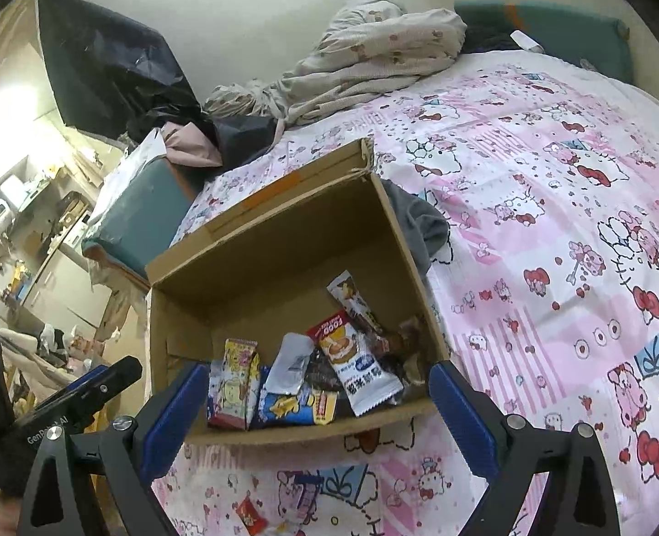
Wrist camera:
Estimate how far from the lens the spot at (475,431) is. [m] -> 0.067 m from the camera.
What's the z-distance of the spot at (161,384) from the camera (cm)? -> It's about 24.7 cm away.
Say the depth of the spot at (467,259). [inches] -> 11.1 in, roughly.
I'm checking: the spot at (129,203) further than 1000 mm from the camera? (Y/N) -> N
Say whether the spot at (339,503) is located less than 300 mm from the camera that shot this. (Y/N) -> Y
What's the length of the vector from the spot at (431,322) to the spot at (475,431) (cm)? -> About 9.9 cm, straight-line.
